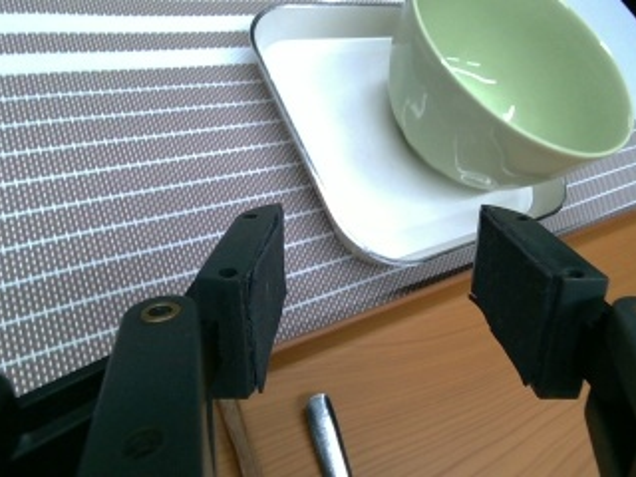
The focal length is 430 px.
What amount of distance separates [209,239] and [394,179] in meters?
0.095

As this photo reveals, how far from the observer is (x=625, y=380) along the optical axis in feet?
0.198

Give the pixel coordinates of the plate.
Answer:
(368, 169)

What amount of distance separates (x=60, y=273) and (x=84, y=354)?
0.097 ft

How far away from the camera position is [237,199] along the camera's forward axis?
0.187 m

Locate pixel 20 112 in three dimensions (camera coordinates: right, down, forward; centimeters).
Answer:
(-11.4, -4.9, 17.5)

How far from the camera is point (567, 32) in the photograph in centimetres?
21.9

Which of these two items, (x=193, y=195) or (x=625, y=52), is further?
(x=625, y=52)

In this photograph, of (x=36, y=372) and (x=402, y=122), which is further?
(x=402, y=122)

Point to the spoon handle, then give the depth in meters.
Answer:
(328, 438), 0.151 meters

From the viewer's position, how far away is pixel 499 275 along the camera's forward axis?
0.092 m

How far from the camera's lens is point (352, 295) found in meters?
0.183

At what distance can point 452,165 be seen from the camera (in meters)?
0.198

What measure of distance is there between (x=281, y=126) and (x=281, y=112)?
1.6 centimetres

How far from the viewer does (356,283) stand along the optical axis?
0.612 feet

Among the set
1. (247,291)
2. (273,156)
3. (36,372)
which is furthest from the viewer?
(273,156)

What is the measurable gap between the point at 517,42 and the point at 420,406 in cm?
20.2

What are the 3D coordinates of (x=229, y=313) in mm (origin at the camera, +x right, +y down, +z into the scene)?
(-15, 13, 77)

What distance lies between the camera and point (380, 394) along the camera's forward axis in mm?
164
